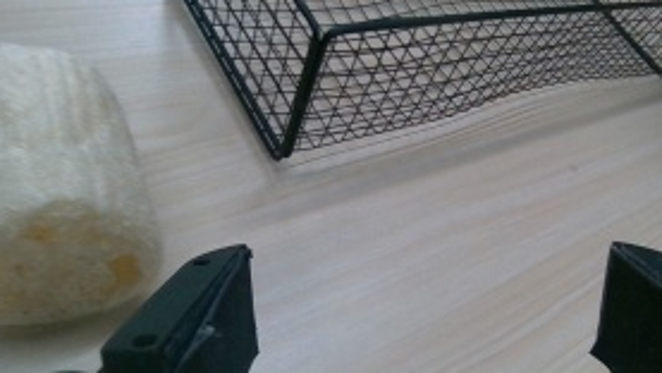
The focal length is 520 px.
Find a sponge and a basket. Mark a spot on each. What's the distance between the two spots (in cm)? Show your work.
Sponge: pixel (34, 235), depth ≈ 13.8 cm
Basket: pixel (333, 32), depth ≈ 18.4 cm
Difference in the image plane ≈ 10.6 cm
Depth difference = 18.4 - 13.8 = 4.6 cm
Total distance = √(difference in the image plane² + depth difference²) = √(10.6² + 4.6²) = 11.6 cm
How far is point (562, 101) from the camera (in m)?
0.362
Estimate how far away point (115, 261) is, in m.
0.162
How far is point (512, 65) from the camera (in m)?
0.362
